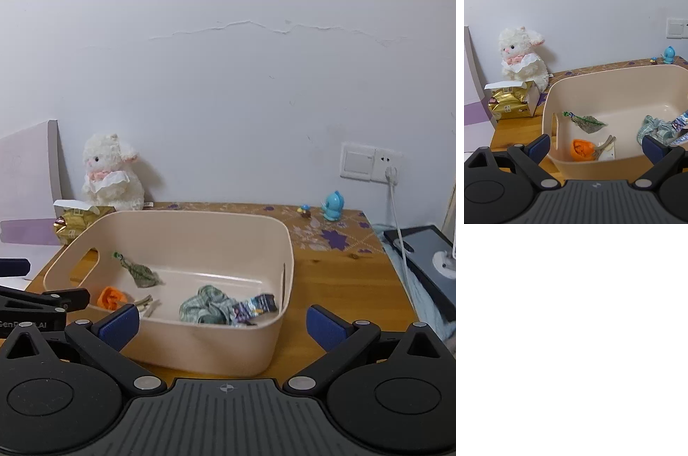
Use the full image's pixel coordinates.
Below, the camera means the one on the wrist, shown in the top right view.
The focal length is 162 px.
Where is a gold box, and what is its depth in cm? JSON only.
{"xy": [510, 101], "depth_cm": 39.3}
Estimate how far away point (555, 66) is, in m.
0.594
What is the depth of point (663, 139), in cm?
26.9
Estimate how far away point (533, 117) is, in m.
0.411
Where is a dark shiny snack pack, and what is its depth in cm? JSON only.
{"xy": [683, 119], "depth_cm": 28.8}
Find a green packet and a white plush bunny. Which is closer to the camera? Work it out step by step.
Green packet: at (588, 123), depth ≈ 33.2 cm
White plush bunny: at (521, 56), depth ≈ 43.7 cm
Depths: 33.2 < 43.7
Answer: green packet
